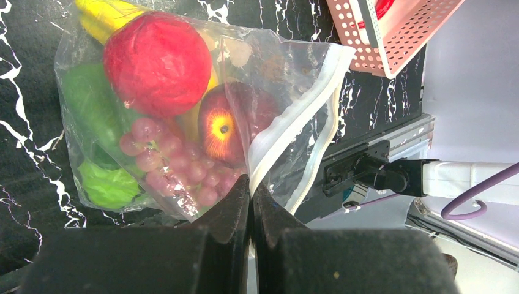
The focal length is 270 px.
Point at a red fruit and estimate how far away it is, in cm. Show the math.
Location: (155, 55)
Edges: (128, 24), (190, 108)
Span in the image = √((190 − 128)² + (108 − 24)²) = 104 px
Real span ≈ 6.9 cm
Distance = focal length × real span ÷ span in the image = 270 × 6.9 ÷ 104 = 17.9 cm
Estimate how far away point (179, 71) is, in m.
0.183
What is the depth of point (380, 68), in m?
0.407
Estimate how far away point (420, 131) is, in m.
0.678
